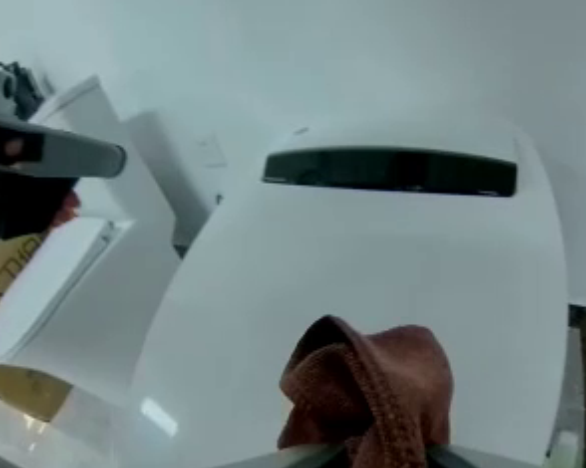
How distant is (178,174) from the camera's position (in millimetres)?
916

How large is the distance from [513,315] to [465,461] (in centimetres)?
15.4

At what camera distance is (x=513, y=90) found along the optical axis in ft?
1.154

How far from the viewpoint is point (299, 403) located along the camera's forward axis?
0.349ft

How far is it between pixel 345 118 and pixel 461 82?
186 millimetres

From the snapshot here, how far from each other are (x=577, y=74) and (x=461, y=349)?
0.424 meters

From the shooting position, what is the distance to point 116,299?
2.399ft

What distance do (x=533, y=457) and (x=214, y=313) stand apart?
0.285 meters

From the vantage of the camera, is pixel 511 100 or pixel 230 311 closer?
pixel 230 311

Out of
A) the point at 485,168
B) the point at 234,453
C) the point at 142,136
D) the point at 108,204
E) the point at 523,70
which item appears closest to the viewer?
the point at 234,453

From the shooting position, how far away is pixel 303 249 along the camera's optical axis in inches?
11.46

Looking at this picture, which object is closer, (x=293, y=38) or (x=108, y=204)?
(x=293, y=38)

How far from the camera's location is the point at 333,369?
103mm

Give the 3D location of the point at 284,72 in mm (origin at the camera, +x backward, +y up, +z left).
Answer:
(-547, 294, 27)

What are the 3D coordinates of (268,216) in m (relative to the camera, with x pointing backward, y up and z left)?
(-0.346, 0.020, 0.028)

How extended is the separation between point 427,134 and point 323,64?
0.888 ft

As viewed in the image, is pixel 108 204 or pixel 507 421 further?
pixel 108 204

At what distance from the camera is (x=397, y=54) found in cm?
42.3

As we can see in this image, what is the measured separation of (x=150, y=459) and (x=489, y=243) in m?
0.348

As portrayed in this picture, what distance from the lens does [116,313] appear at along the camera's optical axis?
733 mm

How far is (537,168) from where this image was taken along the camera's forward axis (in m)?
0.249

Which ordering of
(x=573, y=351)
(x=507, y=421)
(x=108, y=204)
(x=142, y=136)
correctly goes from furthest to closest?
(x=142, y=136) → (x=108, y=204) → (x=573, y=351) → (x=507, y=421)

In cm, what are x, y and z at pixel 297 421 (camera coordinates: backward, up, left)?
(-10.6, -7.3, 0.1)
